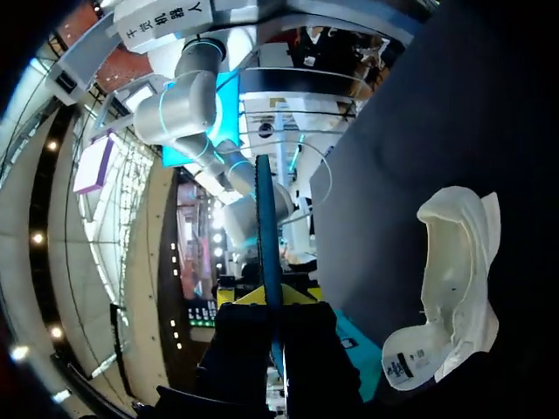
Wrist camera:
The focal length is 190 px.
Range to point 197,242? 237.1 inches.
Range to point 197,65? 11.3 inches.
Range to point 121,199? 158.7 inches.
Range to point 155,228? 199.3 inches.
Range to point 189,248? 234.3 inches.
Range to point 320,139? 107.8 inches.
